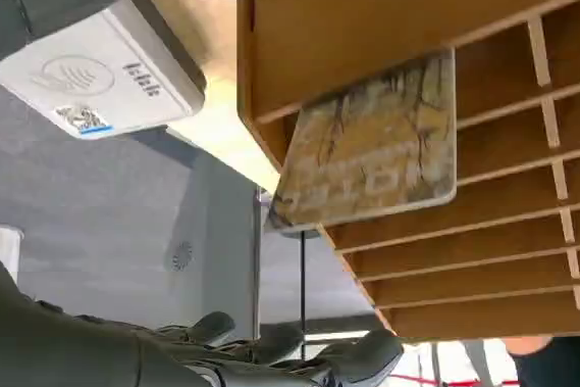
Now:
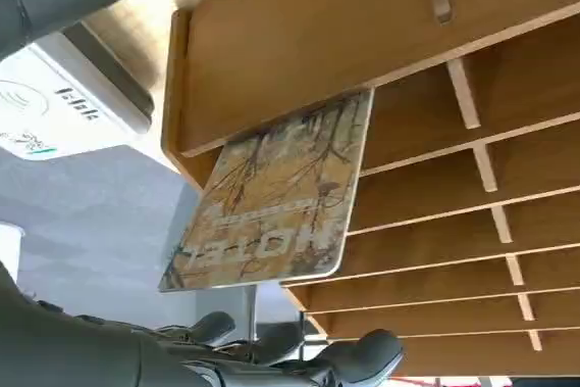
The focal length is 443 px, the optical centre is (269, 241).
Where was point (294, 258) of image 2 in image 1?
[407, 191]
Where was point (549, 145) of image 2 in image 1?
out of view
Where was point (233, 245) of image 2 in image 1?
[337, 187]
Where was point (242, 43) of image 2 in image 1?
[313, 14]
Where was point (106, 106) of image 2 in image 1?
[168, 82]
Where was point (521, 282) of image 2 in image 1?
[572, 238]
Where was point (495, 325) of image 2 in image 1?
[541, 284]
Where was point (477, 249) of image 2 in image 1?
[533, 207]
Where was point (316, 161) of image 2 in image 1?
[408, 112]
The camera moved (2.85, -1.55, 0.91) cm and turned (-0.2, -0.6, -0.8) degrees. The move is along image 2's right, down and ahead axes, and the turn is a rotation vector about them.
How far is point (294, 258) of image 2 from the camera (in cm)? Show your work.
Match in image 1: (407, 191)
Lens distortion: small
With the camera's turn undone = (407, 191) rotated by (0.2, 0.6, 0.8) degrees = (413, 191)
Disparity in x = 413 - 294 = 119 px
Pixels from centre = 413 - 269 = 144 px
Depth = (focal length * move right - pixels from centre * move ahead) / disparity = (443 * 2.85 - 144 * 0.91) / 119 = (1262.55 - 131.04) / 119 = 1131.51 / 119 = 9.5 cm
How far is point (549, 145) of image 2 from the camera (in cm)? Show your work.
Match in image 1: out of view, so can't triangulate
Depth by eye ~ 13.1 cm
